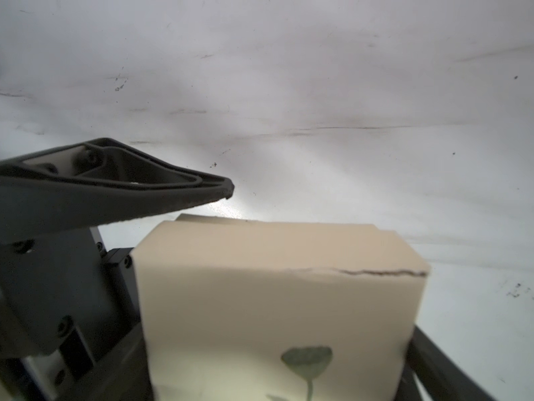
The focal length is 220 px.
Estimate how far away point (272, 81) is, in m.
0.226
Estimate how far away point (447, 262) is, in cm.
22.6
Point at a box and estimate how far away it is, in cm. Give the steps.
Location: (279, 309)
Endpoints: (140, 308), (418, 308)
Size in the image = 418 − 140 = 278 px
True size ≈ 8.4 cm
Distance from the camera = focal length × true size / size in the image = 220 × 8.4 / 278 = 6.6 cm
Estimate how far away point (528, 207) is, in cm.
20.4
